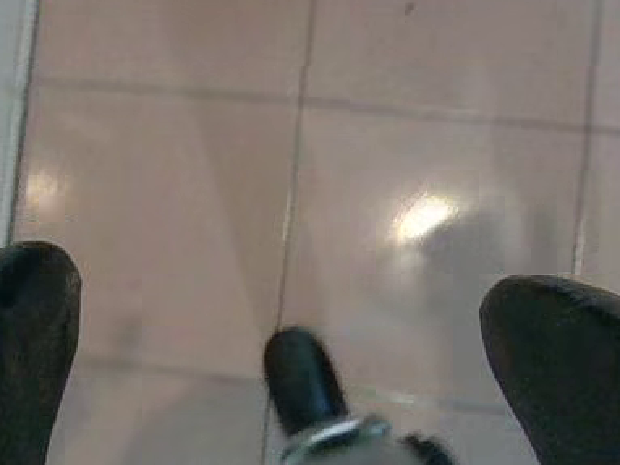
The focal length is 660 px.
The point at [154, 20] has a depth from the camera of 689 millimeters.
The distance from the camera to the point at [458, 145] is 690 millimeters.
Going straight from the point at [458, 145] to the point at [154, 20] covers 342 millimeters.
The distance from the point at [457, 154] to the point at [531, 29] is 147 millimeters.
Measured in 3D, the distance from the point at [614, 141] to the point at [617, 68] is 74 millimeters.
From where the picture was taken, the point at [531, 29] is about 695 millimeters away.
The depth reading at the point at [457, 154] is 690 millimeters.
